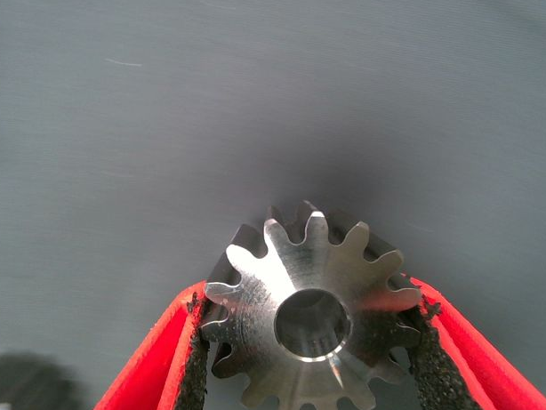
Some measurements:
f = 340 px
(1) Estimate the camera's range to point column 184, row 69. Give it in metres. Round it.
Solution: About 0.10m.
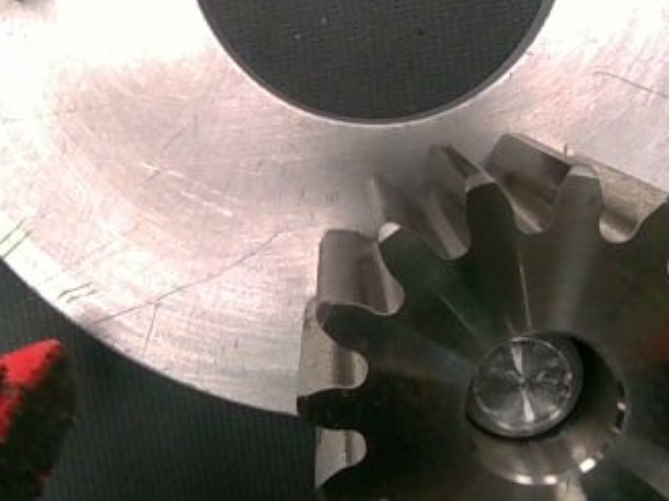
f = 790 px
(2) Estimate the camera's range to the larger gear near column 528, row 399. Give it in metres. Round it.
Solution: About 0.09m.
